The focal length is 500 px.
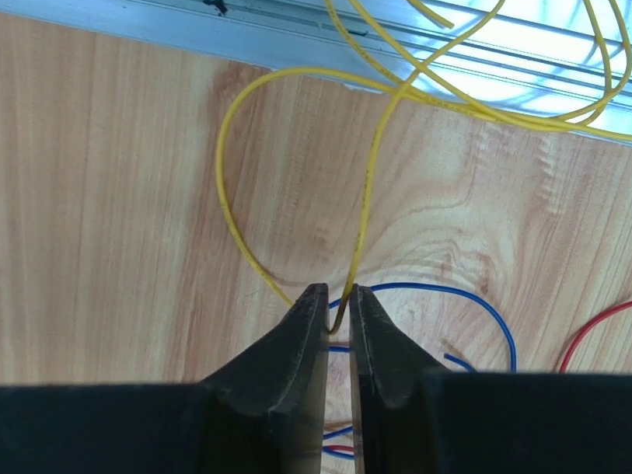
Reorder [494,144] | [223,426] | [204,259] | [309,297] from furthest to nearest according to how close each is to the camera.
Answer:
1. [204,259]
2. [494,144]
3. [309,297]
4. [223,426]

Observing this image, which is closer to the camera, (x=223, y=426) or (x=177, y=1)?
(x=223, y=426)

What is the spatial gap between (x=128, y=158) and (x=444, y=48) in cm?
10.7

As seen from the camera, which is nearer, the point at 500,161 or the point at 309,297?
the point at 309,297

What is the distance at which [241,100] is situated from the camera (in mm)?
160

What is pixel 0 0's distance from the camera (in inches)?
6.19

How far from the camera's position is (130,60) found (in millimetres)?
159

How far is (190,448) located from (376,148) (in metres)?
0.134

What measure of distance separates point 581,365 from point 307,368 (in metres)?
0.131

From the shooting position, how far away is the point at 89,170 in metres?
0.171

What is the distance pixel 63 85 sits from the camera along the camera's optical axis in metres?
0.163

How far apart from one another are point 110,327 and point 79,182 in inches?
2.16

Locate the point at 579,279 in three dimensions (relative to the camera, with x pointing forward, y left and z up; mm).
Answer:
(168, -91, -15)

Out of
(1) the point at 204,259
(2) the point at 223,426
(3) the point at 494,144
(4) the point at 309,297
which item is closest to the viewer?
(2) the point at 223,426

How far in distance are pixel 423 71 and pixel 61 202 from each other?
0.129 metres

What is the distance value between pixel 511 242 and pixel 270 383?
11.6cm

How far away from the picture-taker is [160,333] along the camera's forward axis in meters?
0.188

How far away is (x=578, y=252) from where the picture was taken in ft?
0.541

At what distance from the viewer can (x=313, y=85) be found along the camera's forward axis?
0.156m

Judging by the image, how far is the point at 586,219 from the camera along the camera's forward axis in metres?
0.161

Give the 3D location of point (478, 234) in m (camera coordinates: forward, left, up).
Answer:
(0.166, -0.055, 0.001)

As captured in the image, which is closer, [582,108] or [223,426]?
[223,426]

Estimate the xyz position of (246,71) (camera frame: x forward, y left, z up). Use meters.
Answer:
(0.157, 0.022, 0.051)
